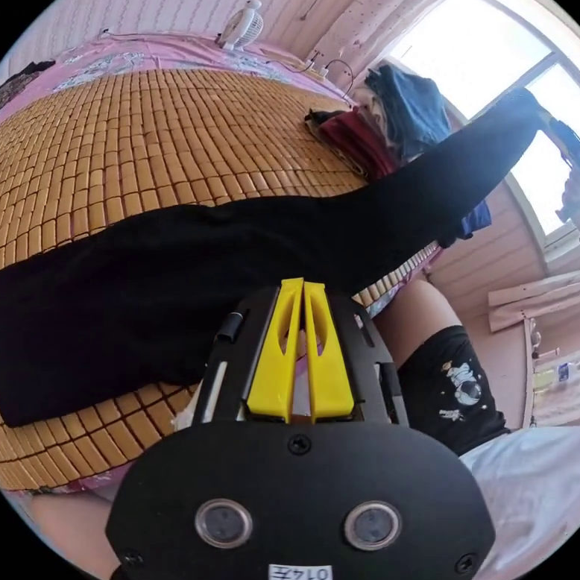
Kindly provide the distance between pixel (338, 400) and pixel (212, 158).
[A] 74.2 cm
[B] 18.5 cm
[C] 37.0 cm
C
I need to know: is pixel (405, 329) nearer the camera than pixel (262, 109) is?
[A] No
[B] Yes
B
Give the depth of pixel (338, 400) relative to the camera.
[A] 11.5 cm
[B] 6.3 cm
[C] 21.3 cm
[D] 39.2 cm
B
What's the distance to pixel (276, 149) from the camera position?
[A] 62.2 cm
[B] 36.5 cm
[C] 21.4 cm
B
